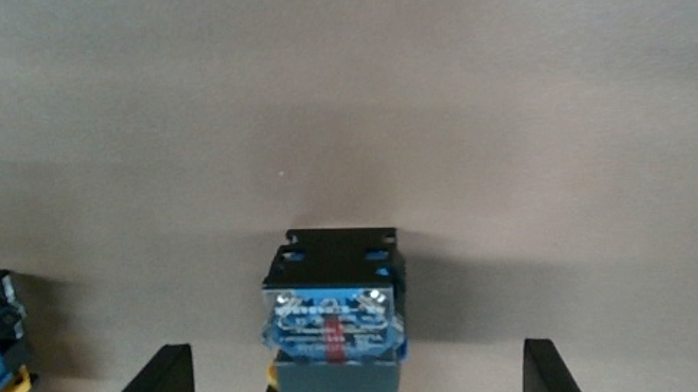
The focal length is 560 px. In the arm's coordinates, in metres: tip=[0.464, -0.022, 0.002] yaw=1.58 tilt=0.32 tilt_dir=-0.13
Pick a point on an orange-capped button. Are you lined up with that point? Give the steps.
Orange-capped button: at (336, 323)
Where the gripper would land: (361, 354)
Gap right in the image ≈ -0.004 m
Gap up in the image ≈ 0.025 m
Image right, in the arm's axes = (cos(yaw), sin(yaw)) = (cos(1.58), sin(1.58)) = (-0.009, 1.000)
Image up, in the arm's axes = (-sin(yaw), cos(yaw)) = (-1.000, -0.009)
Move = gap right × image right + gap up × image up = -0.004 × (-0.009, 1.000) + 0.025 × (-1.000, -0.009) = (-0.025, -0.004) m
Target = tip + move = (0.464, -0.022) + (-0.025, -0.004) = (0.439, -0.026) m
Length of the move = √((-0.025)² + (-0.004)²) = 0.025 m
Lined up (within 0.02 m)? 0.025 ≥ 0.02, so no
